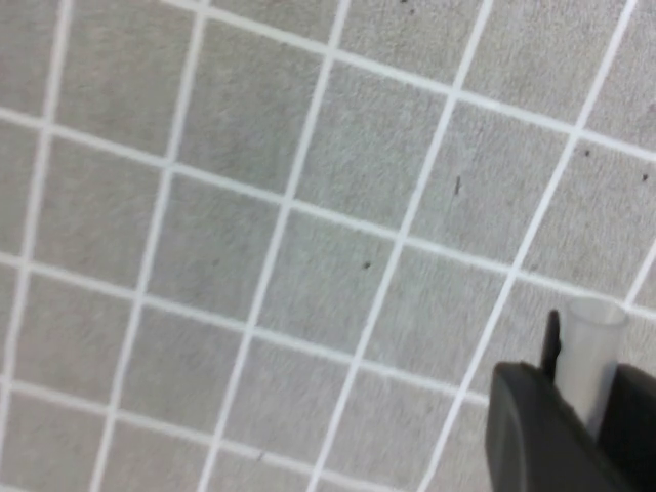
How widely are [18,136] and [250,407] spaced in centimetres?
11.5

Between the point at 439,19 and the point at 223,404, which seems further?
the point at 223,404

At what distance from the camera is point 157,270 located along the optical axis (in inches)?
7.95

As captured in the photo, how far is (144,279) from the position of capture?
0.203 m

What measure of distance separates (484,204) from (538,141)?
24mm

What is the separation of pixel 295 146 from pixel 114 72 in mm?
58

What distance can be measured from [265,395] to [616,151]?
0.446 ft

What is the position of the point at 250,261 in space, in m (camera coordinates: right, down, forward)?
(-0.024, 0.003, 0.200)

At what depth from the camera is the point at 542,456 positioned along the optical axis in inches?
3.10

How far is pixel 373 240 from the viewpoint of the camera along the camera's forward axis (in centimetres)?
19.6

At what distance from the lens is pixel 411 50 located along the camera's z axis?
0.180 meters

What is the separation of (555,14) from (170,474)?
0.195 metres

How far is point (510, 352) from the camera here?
8.07 inches

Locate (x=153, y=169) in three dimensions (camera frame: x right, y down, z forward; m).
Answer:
(-0.053, -0.026, 0.193)

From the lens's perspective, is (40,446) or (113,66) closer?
(113,66)

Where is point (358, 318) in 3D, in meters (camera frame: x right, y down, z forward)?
(0.011, 0.021, 0.204)

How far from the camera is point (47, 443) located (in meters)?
0.222

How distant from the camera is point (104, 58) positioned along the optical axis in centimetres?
18.4

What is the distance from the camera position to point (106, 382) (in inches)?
8.43

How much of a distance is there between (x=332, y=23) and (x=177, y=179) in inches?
2.61
